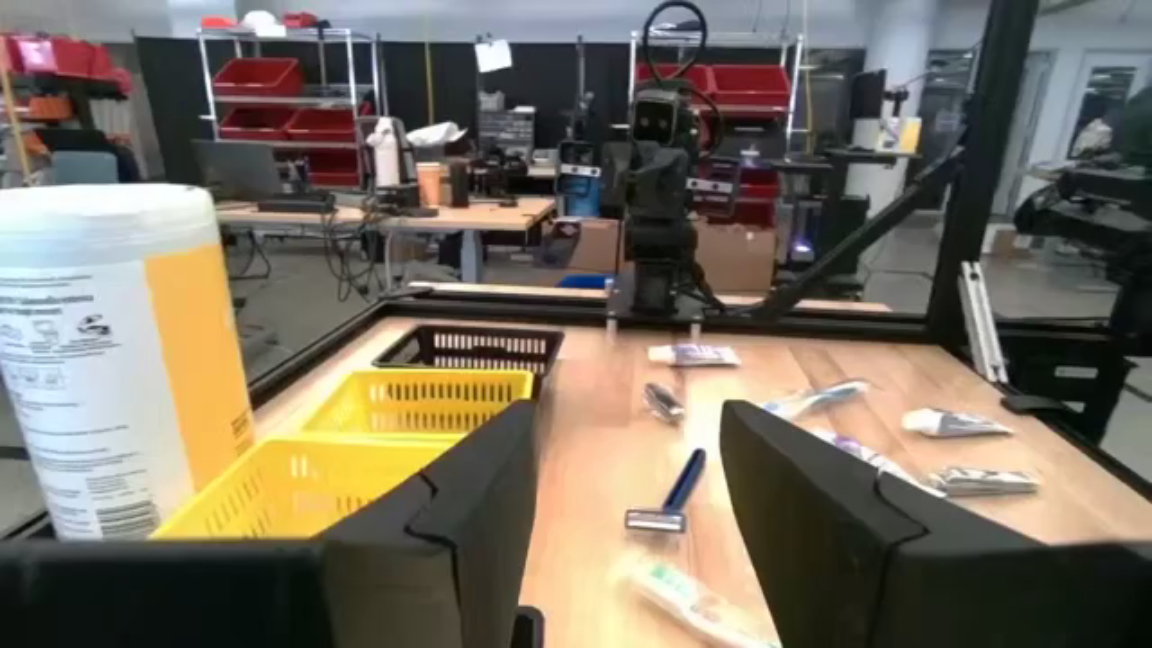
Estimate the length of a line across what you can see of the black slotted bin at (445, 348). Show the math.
Physical size ≈ 16.5 cm
Edge pixels: (385, 352), (551, 364)
Apparent size = √((551 - 385)² + (364 - 352)²) = 166 px
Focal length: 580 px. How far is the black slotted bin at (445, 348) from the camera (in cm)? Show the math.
Distance from the camera = focal length · physical size / apparent size = 580 · 16.5 / 166 = 57.7 cm
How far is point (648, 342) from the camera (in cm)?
71.8
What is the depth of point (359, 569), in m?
0.041
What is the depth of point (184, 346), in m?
0.310
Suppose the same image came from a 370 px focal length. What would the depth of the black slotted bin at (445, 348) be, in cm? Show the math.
Distance from the camera = focal length · physical size / apparent size = 370 · 16.5 / 166 = 36.8 cm
